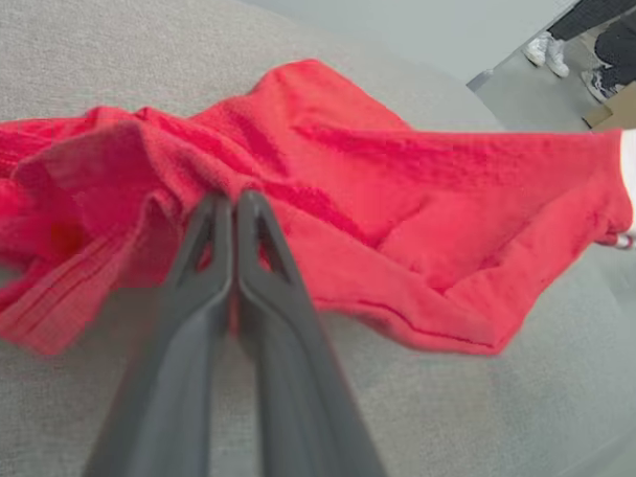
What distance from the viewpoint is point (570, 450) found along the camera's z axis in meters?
0.491

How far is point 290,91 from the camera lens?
35.5 cm

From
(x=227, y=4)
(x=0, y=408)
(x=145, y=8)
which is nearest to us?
(x=0, y=408)

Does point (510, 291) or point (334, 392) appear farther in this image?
point (510, 291)

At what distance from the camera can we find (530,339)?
503mm

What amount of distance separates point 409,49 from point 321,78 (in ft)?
2.810

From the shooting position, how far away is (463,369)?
418mm

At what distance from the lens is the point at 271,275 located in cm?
8.6

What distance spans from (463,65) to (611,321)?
33.02 inches

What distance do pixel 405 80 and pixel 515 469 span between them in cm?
43.5

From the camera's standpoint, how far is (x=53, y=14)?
0.302 meters

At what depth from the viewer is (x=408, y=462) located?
34.6 centimetres

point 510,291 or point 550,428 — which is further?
point 550,428

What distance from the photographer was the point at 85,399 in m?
0.219

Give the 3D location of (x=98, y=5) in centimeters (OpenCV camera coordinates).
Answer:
(-15.8, -17.1, 33.8)

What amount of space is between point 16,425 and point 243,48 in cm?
34.4

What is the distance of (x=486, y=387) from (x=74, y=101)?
364mm

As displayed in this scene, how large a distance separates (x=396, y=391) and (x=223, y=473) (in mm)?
142

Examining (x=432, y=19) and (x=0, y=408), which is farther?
(x=432, y=19)

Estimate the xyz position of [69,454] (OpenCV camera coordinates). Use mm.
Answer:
(-103, 91, 208)

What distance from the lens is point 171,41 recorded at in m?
0.369

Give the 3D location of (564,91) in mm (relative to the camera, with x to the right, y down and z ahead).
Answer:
(1415, -863, 3177)

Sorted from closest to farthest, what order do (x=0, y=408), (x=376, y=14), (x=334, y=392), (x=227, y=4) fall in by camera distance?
1. (x=334, y=392)
2. (x=0, y=408)
3. (x=227, y=4)
4. (x=376, y=14)
